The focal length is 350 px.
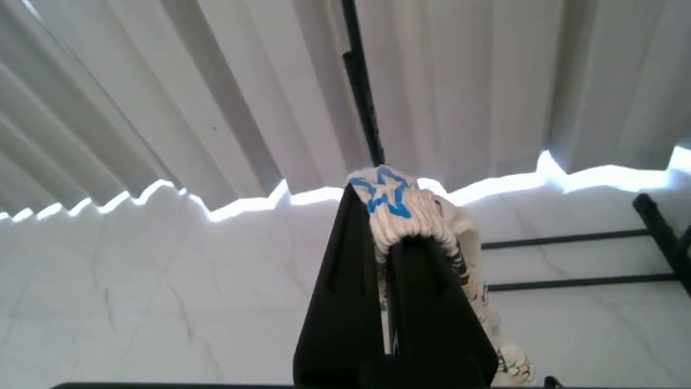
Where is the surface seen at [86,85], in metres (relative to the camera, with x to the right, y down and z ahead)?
(-0.922, -0.404, 1.264)

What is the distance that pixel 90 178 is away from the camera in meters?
1.624

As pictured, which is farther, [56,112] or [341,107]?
[56,112]

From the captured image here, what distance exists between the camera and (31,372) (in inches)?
47.29

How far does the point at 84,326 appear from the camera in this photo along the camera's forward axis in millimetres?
1277

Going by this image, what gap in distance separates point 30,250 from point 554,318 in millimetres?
2113

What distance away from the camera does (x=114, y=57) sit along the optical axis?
102.8 cm

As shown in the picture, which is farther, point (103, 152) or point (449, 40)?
point (103, 152)

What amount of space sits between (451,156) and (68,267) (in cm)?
161.8

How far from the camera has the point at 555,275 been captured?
3.301 ft

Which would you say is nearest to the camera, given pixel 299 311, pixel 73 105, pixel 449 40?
pixel 449 40

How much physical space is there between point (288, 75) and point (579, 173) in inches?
39.75

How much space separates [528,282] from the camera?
1.010 m

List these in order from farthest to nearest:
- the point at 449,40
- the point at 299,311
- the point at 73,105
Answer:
1. the point at 73,105
2. the point at 299,311
3. the point at 449,40

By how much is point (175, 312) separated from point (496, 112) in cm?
125.1

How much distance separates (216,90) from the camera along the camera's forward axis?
3.647 ft

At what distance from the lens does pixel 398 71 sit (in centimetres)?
102.7

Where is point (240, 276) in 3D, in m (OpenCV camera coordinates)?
(-0.366, 0.283, 1.268)

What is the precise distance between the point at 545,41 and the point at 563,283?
65.7 cm

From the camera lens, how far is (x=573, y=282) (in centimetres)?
97.8

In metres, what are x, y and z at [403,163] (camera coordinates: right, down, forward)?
(0.219, -0.120, 1.265)

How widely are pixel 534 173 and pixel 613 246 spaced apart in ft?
1.051

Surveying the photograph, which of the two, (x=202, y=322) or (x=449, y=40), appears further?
(x=202, y=322)
